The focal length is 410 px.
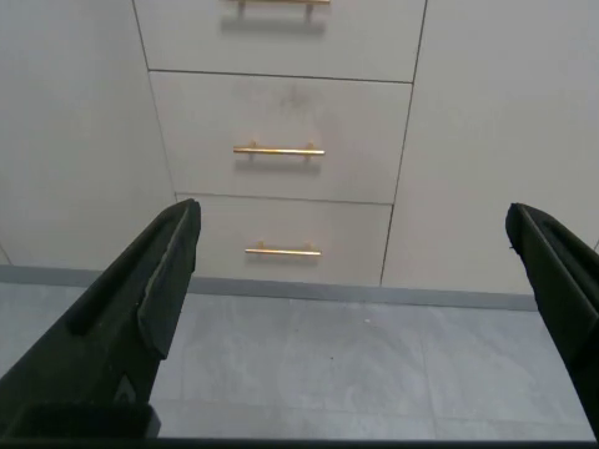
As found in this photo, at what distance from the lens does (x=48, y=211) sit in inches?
34.60

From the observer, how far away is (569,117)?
0.647m

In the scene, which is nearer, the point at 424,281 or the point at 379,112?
the point at 379,112

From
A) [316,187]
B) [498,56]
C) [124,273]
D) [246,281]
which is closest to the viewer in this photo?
[124,273]

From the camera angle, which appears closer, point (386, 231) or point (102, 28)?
point (102, 28)

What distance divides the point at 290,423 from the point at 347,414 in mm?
111

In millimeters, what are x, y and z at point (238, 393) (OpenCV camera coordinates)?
(-119, 334, 811)

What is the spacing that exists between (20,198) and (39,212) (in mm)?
42

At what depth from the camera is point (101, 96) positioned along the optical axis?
690 mm

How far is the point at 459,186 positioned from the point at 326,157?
0.855 ft

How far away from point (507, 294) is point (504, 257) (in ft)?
0.395

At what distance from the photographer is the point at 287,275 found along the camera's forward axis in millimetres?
951

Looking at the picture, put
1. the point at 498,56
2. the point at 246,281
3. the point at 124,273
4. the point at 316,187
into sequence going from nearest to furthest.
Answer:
the point at 124,273 < the point at 498,56 < the point at 316,187 < the point at 246,281

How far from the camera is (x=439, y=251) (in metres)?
0.867

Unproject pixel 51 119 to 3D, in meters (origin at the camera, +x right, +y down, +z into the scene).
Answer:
(-0.428, -0.183, 0.727)

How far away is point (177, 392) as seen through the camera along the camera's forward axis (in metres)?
0.813

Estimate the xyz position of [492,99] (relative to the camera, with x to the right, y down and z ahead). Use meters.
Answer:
(0.313, -0.204, 0.637)

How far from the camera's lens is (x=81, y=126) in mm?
732

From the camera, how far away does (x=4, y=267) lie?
1020mm

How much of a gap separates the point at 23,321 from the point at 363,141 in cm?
84.0

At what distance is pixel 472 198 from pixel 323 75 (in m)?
0.376

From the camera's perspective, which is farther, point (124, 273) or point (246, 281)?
point (246, 281)

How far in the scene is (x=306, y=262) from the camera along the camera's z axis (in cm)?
91.2
